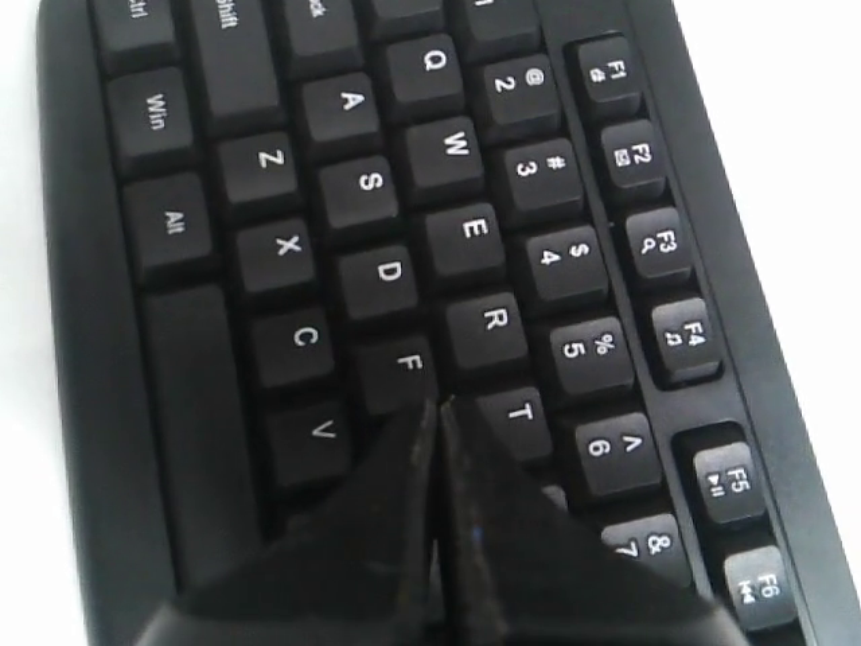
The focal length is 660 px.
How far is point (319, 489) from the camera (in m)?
0.127
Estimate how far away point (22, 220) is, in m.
0.153
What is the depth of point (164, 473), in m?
0.129
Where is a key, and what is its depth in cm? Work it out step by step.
Location: (390, 175)
Opposite edges: (353, 160), (365, 242)
Apparent size = sqrt((365 - 353)**2 + (242 - 160)**2) = 83 px
Physical size ~ 1.7 cm
Depth = focal length * physical size / apparent size = 660 * 1.7 / 83 = 13.5 cm
